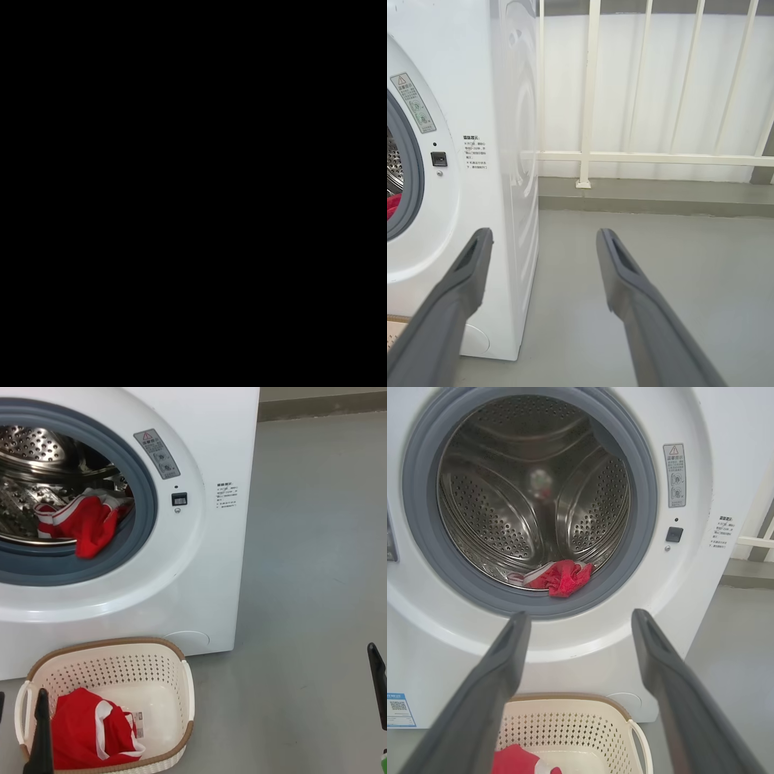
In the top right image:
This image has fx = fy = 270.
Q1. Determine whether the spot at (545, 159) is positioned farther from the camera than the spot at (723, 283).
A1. yes

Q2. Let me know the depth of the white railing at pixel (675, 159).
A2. 135.6cm

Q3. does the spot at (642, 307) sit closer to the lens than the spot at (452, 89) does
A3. yes

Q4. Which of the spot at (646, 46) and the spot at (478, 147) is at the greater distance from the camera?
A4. the spot at (646, 46)

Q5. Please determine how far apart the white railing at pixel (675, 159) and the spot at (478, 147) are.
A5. 116.7cm

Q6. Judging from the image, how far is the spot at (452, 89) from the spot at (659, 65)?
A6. 115.6cm

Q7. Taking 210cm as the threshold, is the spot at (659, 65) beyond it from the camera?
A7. no

